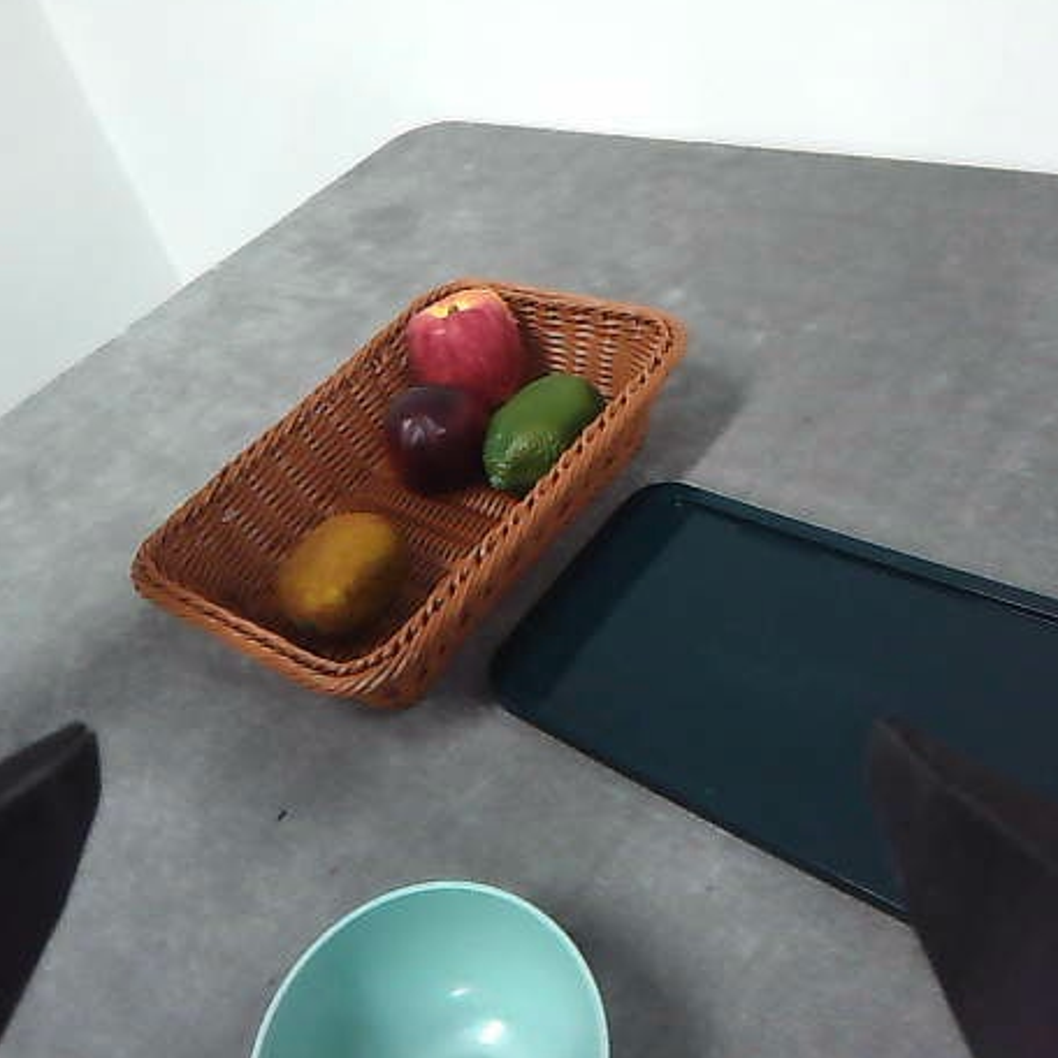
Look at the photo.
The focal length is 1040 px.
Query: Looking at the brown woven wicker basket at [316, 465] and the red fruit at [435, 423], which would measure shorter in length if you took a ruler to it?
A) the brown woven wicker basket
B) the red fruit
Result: B) the red fruit
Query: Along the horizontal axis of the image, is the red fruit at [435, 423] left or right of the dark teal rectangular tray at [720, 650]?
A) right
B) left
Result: B) left
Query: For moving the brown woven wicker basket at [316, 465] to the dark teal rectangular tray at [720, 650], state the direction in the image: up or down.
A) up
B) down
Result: B) down
